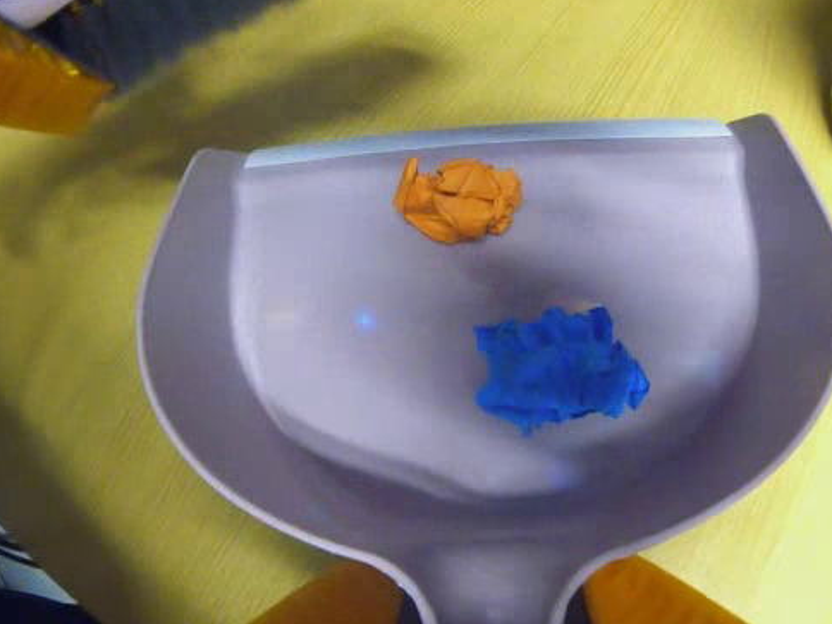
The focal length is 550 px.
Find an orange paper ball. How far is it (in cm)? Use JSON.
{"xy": [458, 198], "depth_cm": 17.0}
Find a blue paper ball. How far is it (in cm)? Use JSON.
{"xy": [561, 368], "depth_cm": 15.3}
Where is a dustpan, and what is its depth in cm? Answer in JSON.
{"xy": [361, 409], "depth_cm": 16.2}
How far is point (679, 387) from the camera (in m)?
0.15
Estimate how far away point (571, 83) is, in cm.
23.9
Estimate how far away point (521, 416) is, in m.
0.15
